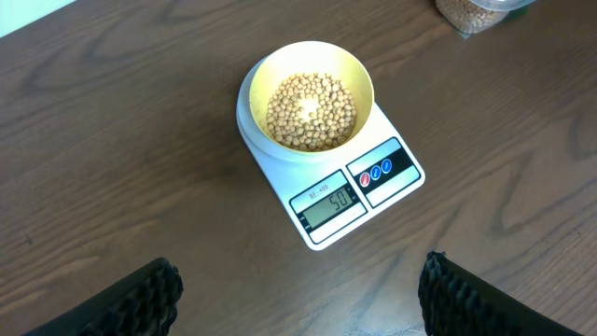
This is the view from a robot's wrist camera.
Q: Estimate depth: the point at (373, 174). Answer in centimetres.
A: Somewhere near 33 centimetres.
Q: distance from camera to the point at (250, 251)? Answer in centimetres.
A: The depth is 33 centimetres.
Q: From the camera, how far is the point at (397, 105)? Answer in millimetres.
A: It's 375 millimetres away.
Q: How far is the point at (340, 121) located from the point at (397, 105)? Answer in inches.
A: roughly 4 inches
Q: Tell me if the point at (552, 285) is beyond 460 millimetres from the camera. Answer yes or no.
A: no
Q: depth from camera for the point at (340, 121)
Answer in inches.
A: I'd estimate 12 inches.
